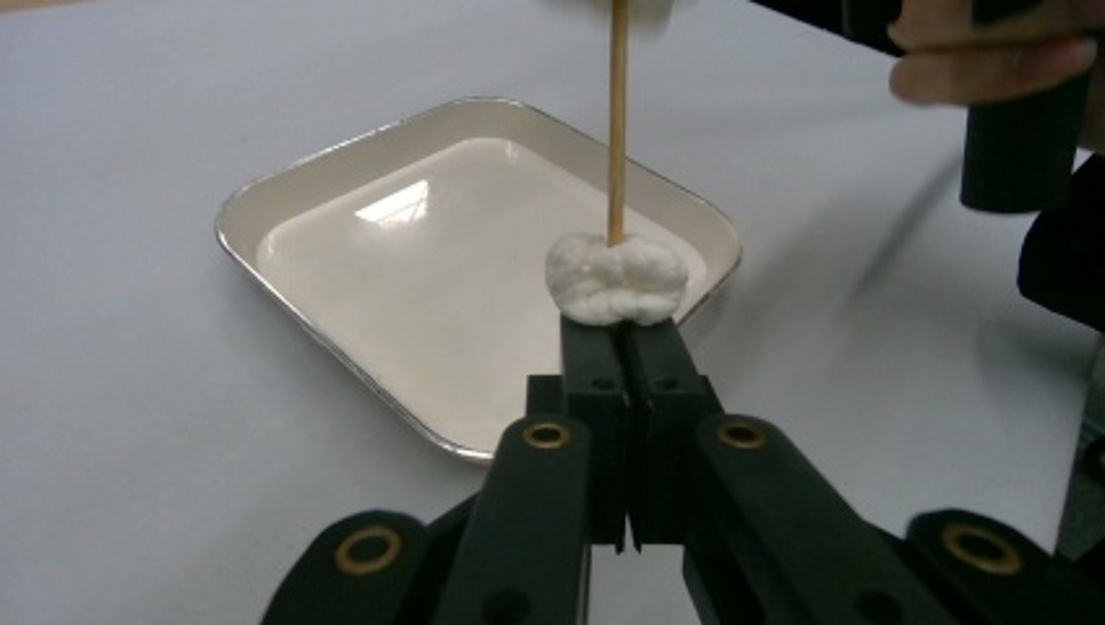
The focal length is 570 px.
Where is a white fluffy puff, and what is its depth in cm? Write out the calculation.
Pixel: (618, 282)
Edges: (545, 279), (686, 279)
Apparent size = 686 - 545 = 141 px
Physical size ≈ 2.5 cm
Distance = focal length × physical size / apparent size = 570 × 2.5 / 141 = 10.1 cm
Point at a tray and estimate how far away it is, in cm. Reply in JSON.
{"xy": [392, 238], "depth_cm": 21.8}
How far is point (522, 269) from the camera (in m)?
0.21
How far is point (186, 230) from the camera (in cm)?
21.0
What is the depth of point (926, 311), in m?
0.23
